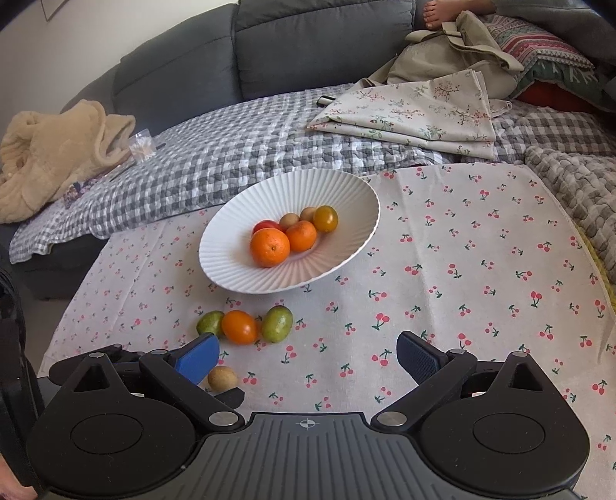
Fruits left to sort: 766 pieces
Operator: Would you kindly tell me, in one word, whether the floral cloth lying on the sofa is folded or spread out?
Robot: Folded
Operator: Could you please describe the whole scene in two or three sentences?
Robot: A table with a cherry-patterned cloth holds a white dish and some small round fruits, with a few more fruits lying beside the dish. Behind it is a grey sofa draped with checked fabric, a cream fluffy blanket and some folded cloth. The black jaws of a gripper with blue pads reach in from the bottom of the picture.
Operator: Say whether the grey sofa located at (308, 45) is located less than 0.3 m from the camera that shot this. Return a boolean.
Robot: false
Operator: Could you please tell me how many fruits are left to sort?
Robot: 766 pieces
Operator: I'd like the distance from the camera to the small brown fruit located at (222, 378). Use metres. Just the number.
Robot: 0.227
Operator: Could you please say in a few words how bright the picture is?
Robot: Well lit, with soft light
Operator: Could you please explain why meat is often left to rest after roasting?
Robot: Resting helps the meat keep its juices when it is cut.
